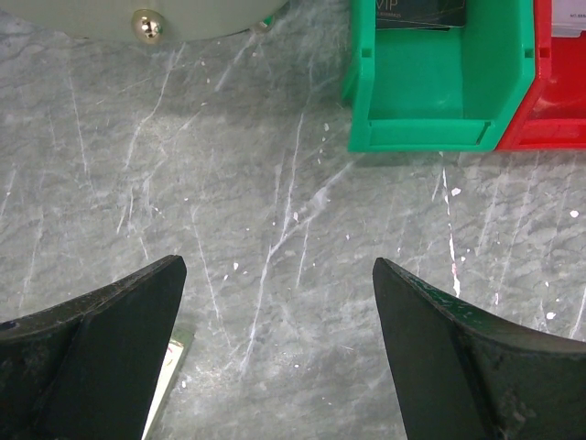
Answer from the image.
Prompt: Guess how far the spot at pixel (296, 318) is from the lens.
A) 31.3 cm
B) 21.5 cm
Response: A

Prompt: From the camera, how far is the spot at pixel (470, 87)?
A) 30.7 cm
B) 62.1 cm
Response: A

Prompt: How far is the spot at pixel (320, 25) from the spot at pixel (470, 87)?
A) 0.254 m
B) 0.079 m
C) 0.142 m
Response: C

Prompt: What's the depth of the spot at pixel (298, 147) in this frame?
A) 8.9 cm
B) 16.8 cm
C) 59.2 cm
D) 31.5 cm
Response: D

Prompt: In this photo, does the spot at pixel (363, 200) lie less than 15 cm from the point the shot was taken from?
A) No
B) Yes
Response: A

